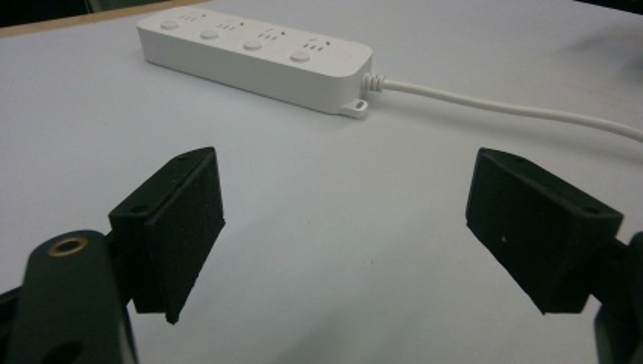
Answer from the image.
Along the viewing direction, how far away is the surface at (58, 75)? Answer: 282 mm
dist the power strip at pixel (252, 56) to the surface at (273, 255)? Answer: 161 mm
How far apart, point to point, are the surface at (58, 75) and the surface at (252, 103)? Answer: 176 mm
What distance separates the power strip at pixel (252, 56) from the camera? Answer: 249 mm
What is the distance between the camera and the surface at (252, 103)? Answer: 261 mm
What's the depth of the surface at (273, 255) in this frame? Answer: 160 mm
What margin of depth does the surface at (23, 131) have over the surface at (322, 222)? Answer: 47 mm
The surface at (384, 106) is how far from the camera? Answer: 266 mm
